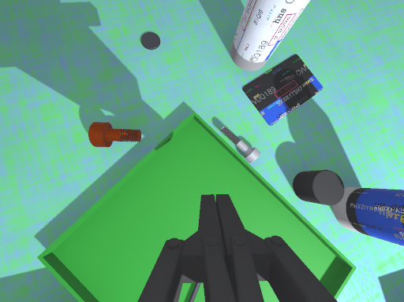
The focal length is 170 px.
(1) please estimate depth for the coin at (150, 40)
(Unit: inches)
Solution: 7.3 in
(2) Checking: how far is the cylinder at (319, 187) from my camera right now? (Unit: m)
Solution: 0.152 m
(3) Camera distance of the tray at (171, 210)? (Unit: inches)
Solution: 6.3 in
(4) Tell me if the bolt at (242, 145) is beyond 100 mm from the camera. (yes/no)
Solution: yes
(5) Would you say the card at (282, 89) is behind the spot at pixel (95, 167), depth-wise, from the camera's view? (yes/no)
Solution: yes
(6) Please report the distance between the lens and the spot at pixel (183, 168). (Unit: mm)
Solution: 167 mm
